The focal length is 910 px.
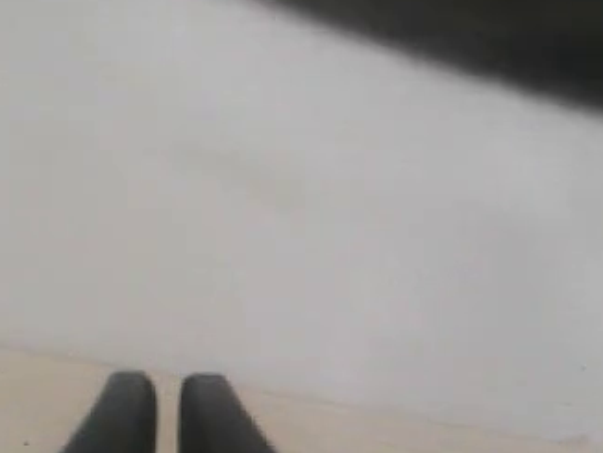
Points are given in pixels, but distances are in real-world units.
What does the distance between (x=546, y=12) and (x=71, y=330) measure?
384 mm

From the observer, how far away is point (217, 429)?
0.322 ft

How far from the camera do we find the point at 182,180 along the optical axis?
2.012 ft

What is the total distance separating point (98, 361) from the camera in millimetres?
664

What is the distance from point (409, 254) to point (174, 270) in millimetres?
164

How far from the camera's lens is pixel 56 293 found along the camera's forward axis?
64.1 centimetres

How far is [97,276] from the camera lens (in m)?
0.638

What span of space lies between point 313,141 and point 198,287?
13.3 centimetres

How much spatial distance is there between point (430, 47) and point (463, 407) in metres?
0.270

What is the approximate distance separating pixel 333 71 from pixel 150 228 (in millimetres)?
164

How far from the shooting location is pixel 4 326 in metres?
0.649

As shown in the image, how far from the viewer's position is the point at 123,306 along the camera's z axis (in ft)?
2.124

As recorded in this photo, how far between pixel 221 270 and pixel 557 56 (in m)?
0.258

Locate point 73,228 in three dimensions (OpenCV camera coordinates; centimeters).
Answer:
(-15.9, 0.1, 62.3)

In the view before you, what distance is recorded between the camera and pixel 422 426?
71.6cm

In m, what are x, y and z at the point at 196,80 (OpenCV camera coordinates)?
(-0.068, -0.095, 0.587)

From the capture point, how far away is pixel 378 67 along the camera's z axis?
0.592m

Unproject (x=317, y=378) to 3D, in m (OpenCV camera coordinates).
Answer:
(0.011, 0.112, 0.678)
